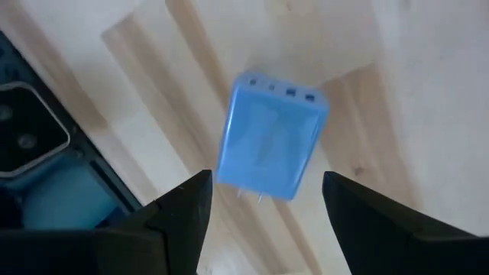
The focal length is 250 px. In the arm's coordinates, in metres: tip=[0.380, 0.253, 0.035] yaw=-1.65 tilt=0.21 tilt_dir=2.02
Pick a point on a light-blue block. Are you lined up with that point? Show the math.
Light-blue block: at (279, 110)
Where the gripper would land: (271, 166)
Offset right in the picture ~ 0.002 m
Offset up in the picture ~ 0.029 m
Picture right, in the arm's axes = (cos(yaw), sin(yaw)) = (cos(-1.65), sin(-1.65)) = (-0.079, -0.997)
Picture up, in the arm's axes = (-sin(yaw), cos(yaw)) = (0.997, -0.079)
Move = offset right * picture right + offset up * picture up = 0.002 * (-0.079, -0.997) + 0.029 * (0.997, -0.079) = (0.029, -0.004) m
New position = tip + move = (0.380, 0.253) + (0.029, -0.004) = (0.409, 0.249) m
Length of the move = sqrt(0.029**2 + (-0.004)**2) = 0.029 m
Lined up (within 0.02 m)? 0.029 >= 0.02, so no
